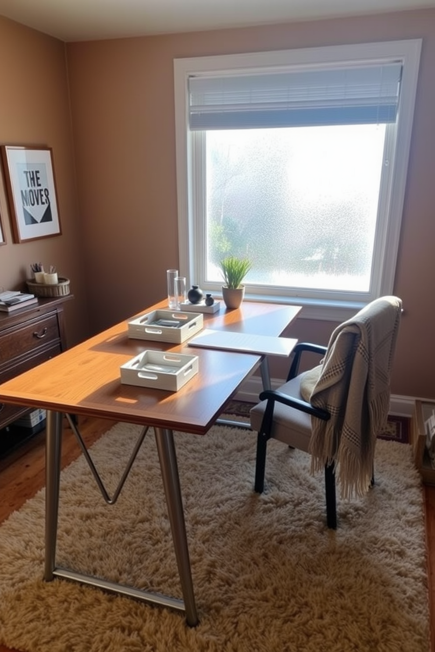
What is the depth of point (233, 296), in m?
2.609
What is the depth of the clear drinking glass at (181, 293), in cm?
252.5
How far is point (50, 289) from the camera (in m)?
2.771
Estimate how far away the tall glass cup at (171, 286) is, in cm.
252.0
